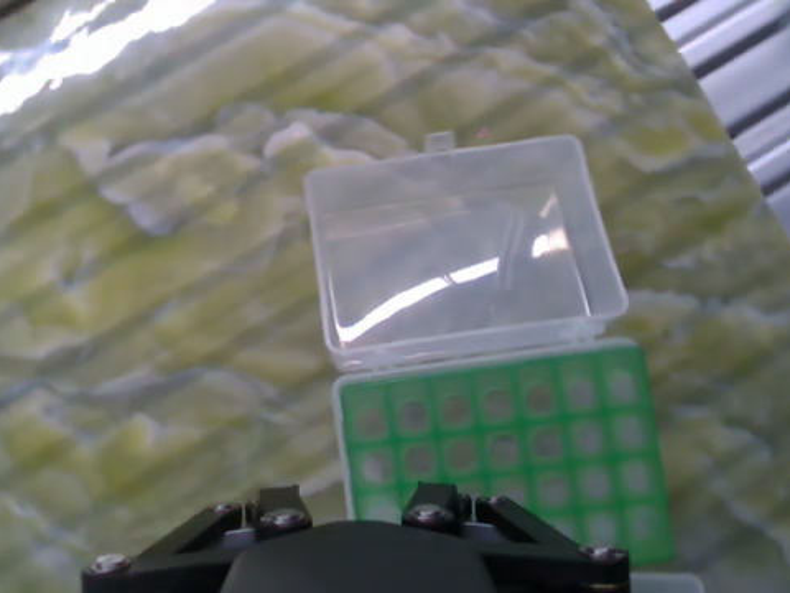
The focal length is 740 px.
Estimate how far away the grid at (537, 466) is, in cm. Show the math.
Actual span ≈ 12.0 cm
Edge pixels: (351, 490), (658, 451)
Apparent span = √((658 − 351)² + (490 − 451)²) = 309 px
Depth = focal length × actual span ÷ apparent span = 740 × 12.0 ÷ 309 = 28.7 cm
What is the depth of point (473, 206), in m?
0.428
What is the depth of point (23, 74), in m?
0.424
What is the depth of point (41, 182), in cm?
42.2
